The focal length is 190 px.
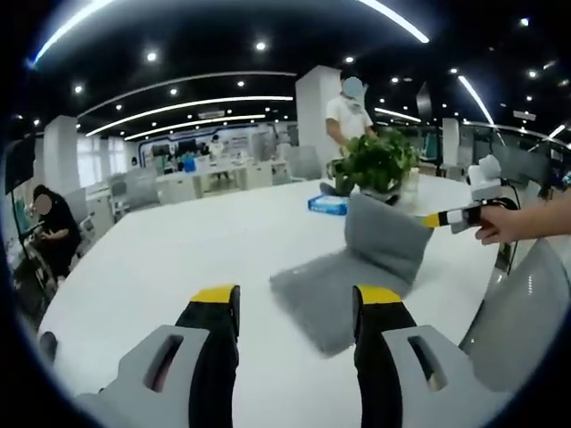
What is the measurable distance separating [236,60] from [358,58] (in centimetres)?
250.6

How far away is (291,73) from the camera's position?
367.9 centimetres

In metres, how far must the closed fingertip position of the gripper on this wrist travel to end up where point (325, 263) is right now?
0.291

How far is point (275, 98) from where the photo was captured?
4.996 m

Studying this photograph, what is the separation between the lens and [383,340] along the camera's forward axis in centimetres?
5.5

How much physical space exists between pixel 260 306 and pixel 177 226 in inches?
21.03

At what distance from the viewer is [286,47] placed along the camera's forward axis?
8.656 ft

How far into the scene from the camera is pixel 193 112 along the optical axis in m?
4.744

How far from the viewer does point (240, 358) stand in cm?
18.4

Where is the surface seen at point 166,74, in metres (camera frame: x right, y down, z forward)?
(-2.488, -2.592, 2.388)

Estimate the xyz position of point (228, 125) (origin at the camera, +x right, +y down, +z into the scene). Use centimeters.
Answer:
(-200.2, -252.9, 528.5)

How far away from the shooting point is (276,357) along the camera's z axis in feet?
0.621

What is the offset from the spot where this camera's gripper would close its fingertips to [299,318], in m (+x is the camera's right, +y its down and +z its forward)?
(0.012, 0.123, 0.131)

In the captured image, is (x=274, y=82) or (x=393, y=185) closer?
(x=393, y=185)

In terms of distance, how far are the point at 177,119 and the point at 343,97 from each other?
214.55 inches

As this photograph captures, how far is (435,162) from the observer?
146.7cm

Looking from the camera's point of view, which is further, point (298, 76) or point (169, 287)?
point (298, 76)

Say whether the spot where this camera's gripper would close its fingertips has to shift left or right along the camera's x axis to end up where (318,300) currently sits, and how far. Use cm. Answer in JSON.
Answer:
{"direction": "right", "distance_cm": 4.5}

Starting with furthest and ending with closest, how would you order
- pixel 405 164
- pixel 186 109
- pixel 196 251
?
pixel 186 109, pixel 405 164, pixel 196 251

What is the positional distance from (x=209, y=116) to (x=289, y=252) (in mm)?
5980

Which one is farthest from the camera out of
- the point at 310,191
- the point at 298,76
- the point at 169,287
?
the point at 298,76

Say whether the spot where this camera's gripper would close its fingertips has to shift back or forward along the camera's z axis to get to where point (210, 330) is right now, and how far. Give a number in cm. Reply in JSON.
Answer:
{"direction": "back", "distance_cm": 6.7}

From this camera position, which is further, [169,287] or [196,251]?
[196,251]

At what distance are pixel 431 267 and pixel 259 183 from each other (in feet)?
8.845

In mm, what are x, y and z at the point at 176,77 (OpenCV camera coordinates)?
(-2380, -2633, 2619)

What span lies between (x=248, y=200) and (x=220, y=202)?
0.146 m

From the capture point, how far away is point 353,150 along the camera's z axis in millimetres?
720
